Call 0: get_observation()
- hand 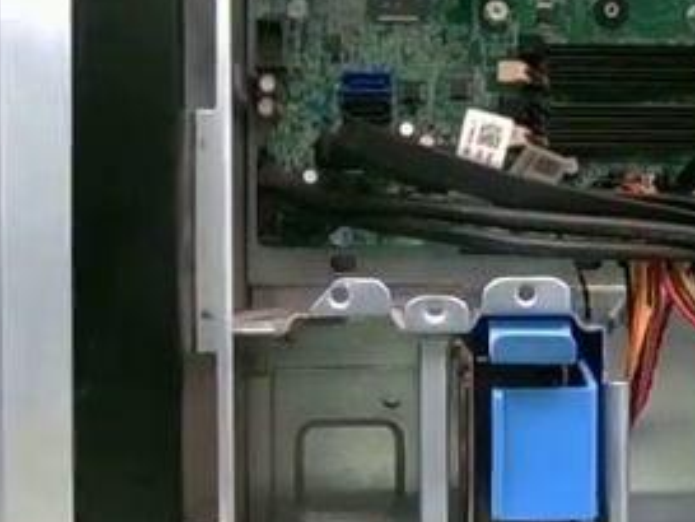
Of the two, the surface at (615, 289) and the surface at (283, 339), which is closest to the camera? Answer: the surface at (615, 289)
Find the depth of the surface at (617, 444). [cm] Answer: 20.1 cm
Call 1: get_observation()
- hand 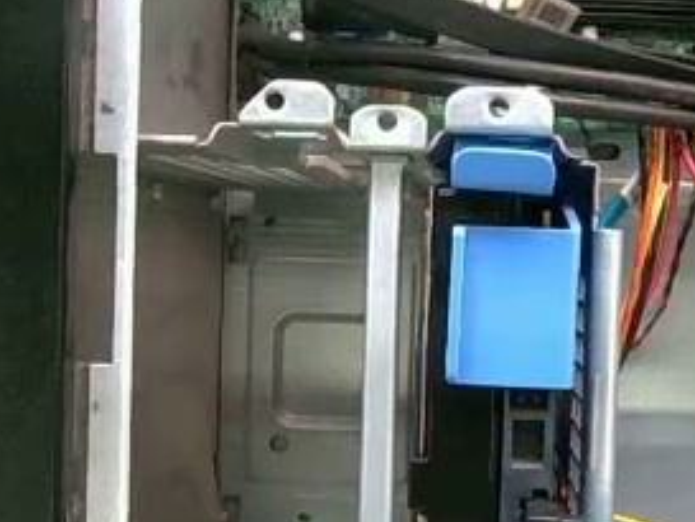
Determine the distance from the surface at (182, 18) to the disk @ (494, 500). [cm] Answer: 15.5 cm
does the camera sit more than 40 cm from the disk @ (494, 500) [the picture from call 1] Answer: no
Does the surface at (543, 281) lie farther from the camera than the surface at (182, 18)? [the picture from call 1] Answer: no
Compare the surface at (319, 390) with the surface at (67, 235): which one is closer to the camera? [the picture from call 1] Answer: the surface at (67, 235)
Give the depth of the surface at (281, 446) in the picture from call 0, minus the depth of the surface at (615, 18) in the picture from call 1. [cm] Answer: 6.1 cm
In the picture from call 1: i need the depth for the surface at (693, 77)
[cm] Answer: 23.4 cm
